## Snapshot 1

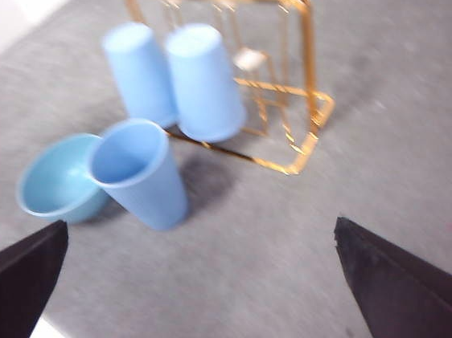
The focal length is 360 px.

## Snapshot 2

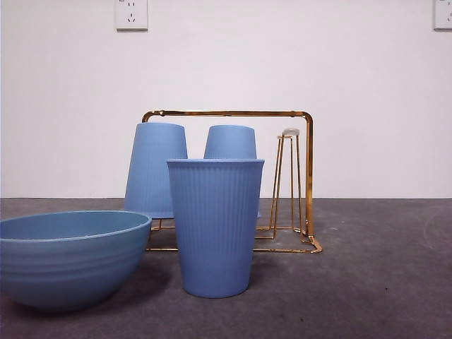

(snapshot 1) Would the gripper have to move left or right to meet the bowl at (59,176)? Left
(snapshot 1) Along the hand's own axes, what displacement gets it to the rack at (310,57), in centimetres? 10.6 centimeters right, 2.3 centimeters up, 25.8 centimeters forward
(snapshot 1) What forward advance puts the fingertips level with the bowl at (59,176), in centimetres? 32.5 centimeters
